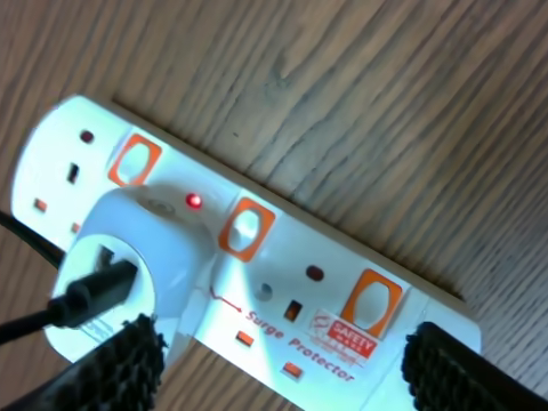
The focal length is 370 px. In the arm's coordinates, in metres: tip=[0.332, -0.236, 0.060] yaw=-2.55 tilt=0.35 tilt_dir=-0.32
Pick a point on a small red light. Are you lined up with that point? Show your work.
Small red light: at (193, 198)
Going straight down, the gripper lands at: (318, 281)
Offset right in the picture: about -0.050 m
Offset up in the picture: about 0.029 m
Picture right, in the arm's axes = (cos(yaw), sin(yaw)) = (cos(-2.55), sin(-2.55)) = (-0.830, -0.558)
Picture up, in the arm's axes = (-sin(yaw), cos(yaw)) = (0.558, -0.830)
Move = offset right * picture right + offset up * picture up = -0.050 * (-0.830, -0.558) + 0.029 * (0.558, -0.830) = (0.058, 0.004) m
Target = tip + move = (0.332, -0.236) + (0.058, 0.004) = (0.390, -0.232) m
Length of the move = sqrt(0.058^2 + 0.004^2) = 0.058 m
Lined up (within 0.02 m)? 0.058 >= 0.02, so no
